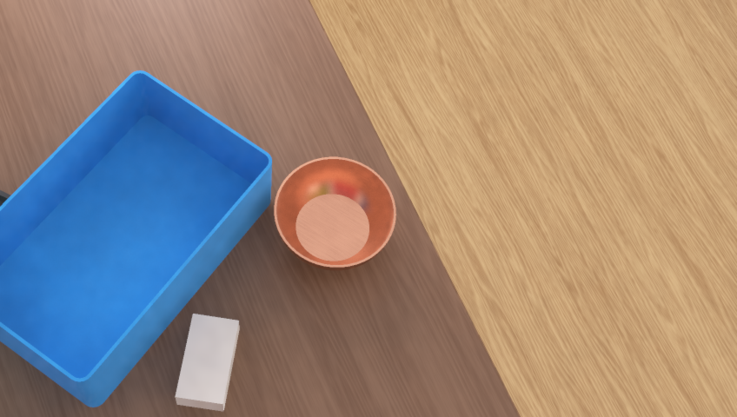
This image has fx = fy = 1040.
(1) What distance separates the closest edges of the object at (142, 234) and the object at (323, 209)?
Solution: 0.8 cm.
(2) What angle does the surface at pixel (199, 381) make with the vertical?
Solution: 90 degrees.
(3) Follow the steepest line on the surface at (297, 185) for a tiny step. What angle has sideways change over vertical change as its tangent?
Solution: 28 degrees.
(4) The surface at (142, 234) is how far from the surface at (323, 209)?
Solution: 14.3 cm.
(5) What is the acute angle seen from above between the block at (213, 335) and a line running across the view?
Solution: 83 degrees.
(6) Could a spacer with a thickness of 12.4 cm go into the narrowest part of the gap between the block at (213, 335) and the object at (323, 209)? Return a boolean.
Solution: False
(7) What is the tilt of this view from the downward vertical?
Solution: 26 degrees.
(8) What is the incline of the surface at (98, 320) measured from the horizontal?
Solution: 0 degrees.
